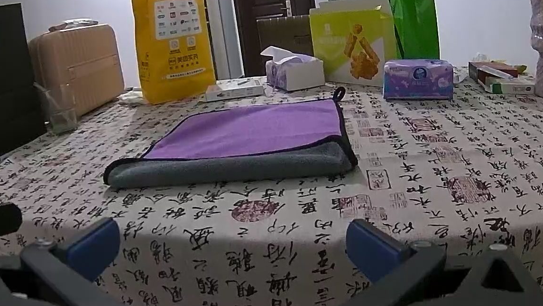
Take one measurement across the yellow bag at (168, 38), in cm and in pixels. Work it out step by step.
True size ≈ 19.1 cm
Endpoints: (135, 43), (208, 33)
Apparent size = √((208 − 135)² + (43 − 33)²) = 74 px
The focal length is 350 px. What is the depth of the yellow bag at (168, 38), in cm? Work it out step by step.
Depth = focal length × true size ÷ apparent size = 350 × 19.1 ÷ 74 = 90.3 cm
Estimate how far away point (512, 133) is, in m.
0.377
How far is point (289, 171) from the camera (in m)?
0.375
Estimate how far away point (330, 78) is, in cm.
82.4
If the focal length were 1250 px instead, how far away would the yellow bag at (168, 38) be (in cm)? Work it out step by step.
Depth = focal length × true size ÷ apparent size = 1250 × 19.1 ÷ 74 = 322.6 cm
